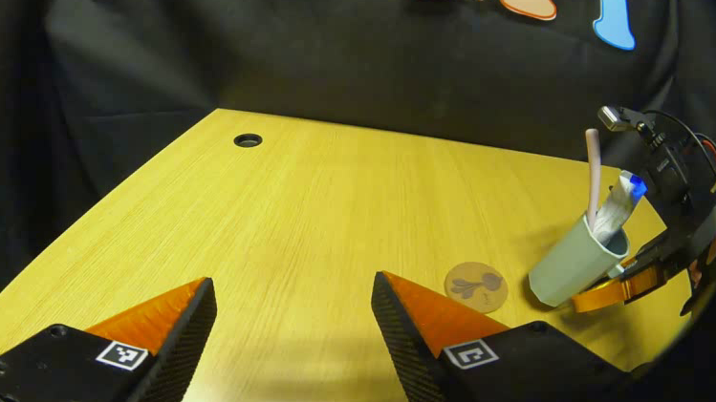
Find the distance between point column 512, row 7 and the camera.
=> 434 mm
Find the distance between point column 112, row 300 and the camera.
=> 231 mm
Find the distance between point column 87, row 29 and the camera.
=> 357 mm
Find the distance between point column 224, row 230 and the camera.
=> 357 mm
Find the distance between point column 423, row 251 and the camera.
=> 397 mm
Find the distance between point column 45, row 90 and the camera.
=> 378 mm
